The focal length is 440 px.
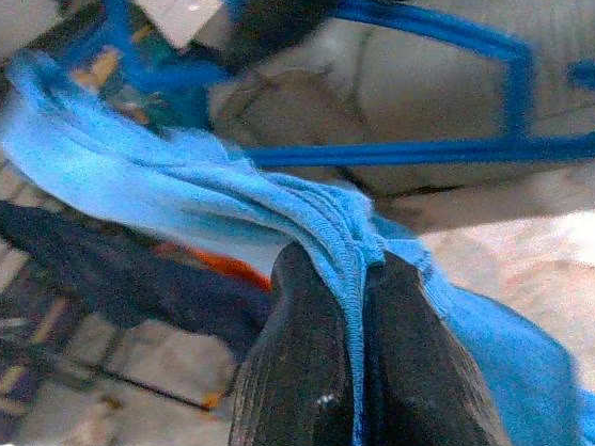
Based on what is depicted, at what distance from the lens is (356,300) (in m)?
0.07

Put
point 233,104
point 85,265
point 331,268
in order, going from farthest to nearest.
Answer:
point 233,104
point 85,265
point 331,268

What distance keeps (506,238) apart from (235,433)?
3.253ft

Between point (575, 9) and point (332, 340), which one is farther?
point (575, 9)

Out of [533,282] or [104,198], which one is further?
[533,282]

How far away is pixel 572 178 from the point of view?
0.92 metres

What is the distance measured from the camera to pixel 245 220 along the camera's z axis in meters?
0.11

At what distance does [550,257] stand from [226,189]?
919 mm

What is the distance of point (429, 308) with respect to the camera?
69 millimetres

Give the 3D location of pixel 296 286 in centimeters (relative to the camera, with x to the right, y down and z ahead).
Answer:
(0.0, 1.1, 7.3)

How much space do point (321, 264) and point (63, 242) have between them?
0.56 metres

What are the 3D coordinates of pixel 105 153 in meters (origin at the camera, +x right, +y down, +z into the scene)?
(-0.061, -0.022, 0.141)

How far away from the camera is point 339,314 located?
6.8 centimetres

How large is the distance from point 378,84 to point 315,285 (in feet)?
2.78

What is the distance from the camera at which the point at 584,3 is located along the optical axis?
64.0 cm

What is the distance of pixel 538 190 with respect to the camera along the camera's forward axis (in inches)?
37.47

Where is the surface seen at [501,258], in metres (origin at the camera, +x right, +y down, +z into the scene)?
(0.439, 0.078, 0.909)

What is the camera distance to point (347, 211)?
0.09 m

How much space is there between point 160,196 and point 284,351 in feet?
0.24

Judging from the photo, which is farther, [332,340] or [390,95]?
[390,95]

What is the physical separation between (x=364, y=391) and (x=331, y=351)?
1.1 cm

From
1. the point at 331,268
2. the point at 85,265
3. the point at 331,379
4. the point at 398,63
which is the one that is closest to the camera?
the point at 331,379

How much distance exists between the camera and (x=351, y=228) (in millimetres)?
86
